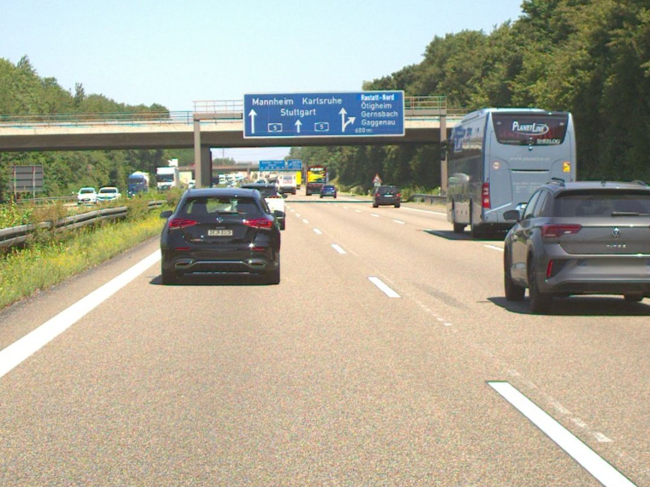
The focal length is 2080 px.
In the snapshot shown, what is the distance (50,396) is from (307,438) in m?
2.92

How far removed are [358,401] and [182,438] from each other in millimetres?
2391

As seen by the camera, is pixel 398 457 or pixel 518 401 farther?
pixel 518 401

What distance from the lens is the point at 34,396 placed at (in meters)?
14.8

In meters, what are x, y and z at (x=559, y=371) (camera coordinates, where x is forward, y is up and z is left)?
(17.18, -1.05, -1.92)

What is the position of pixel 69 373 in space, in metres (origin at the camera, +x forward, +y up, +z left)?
(16.64, -1.03, 2.04)

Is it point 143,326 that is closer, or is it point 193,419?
point 193,419

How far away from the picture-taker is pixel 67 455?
11.6 metres

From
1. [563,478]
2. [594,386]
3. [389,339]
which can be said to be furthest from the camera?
[389,339]

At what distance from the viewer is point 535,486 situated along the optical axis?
10631 mm

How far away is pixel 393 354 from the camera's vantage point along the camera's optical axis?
18.6 m

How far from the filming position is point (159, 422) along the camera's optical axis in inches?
523

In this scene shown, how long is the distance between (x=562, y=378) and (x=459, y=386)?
109 centimetres

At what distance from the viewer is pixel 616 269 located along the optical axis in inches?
880

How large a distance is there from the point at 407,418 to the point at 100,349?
602 cm

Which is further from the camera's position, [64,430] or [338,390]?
[338,390]

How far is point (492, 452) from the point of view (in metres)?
11.9

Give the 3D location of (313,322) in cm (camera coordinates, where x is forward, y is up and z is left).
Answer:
(2295, -86, 13)

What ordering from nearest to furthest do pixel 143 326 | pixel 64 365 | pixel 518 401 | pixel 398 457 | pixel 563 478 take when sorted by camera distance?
pixel 563 478, pixel 398 457, pixel 518 401, pixel 64 365, pixel 143 326

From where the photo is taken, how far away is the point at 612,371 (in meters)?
17.3

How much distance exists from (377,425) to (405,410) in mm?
922

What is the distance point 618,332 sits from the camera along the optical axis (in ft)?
70.4

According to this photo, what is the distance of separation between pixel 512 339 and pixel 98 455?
9.59 m
